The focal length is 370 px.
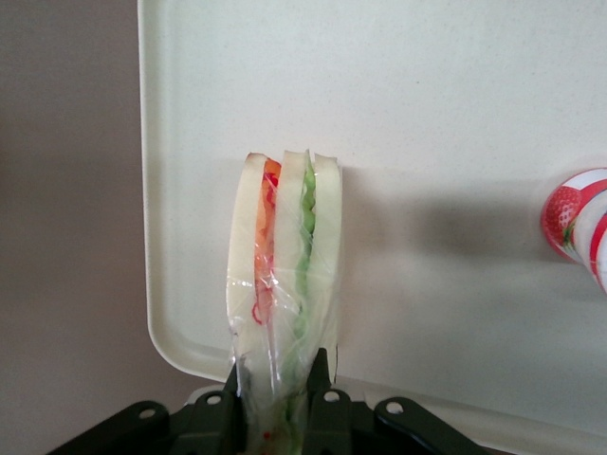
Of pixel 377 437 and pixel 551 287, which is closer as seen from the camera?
pixel 377 437

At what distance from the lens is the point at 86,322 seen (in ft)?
0.941

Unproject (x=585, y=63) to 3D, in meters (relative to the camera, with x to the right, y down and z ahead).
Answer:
(0.130, -0.079, 0.171)

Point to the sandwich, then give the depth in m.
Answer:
(285, 275), 0.145 m

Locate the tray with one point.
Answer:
(455, 105)

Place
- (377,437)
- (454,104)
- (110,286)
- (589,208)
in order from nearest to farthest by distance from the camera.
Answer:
(377,437) < (589,208) < (454,104) < (110,286)

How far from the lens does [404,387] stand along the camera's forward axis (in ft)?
0.772

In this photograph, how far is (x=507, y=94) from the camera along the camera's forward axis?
181 millimetres

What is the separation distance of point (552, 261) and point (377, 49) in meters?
0.145

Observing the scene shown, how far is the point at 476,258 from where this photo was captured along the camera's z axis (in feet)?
0.670

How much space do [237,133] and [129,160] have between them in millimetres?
80

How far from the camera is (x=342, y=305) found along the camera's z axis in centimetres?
23.0

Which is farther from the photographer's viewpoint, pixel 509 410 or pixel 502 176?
pixel 509 410

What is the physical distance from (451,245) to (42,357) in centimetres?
33.7

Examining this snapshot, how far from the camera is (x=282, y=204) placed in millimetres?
163

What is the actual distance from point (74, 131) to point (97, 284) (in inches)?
4.38

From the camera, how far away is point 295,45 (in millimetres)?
197

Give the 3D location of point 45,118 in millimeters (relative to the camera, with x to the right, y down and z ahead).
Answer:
(-177, -78, 247)

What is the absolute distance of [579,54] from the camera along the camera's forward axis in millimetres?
170
